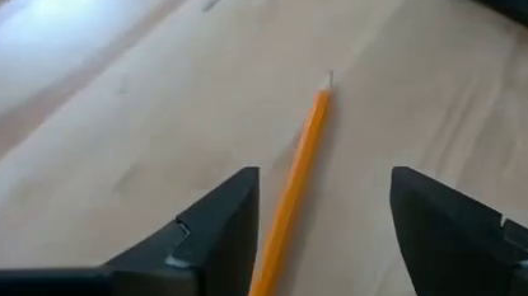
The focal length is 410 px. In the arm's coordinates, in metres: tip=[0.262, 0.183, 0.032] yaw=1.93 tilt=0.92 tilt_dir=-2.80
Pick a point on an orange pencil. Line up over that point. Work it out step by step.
Orange pencil: at (291, 196)
Spot straight below the gripper: (318, 242)
Offset right in the picture ≈ -0.011 m
Offset up in the picture ≈ 0.017 m
Picture right, in the arm's axes = (cos(yaw), sin(yaw)) = (cos(1.93), sin(1.93)) = (-0.352, 0.936)
Picture up, in the arm's axes = (-sin(yaw), cos(yaw)) = (-0.936, -0.352)
Move = offset right × picture right + offset up × picture up = -0.011 × (-0.352, 0.936) + 0.017 × (-0.936, -0.352) = (-0.012, -0.016) m
New position = tip + move = (0.262, 0.183) + (-0.012, -0.016) = (0.250, 0.167) m
Distance to move = √((-0.012)² + (-0.016)²) = 0.02000 m
Lined up to begin with (within 0.02 m)? 0.02000 ≥ 0.02, so no
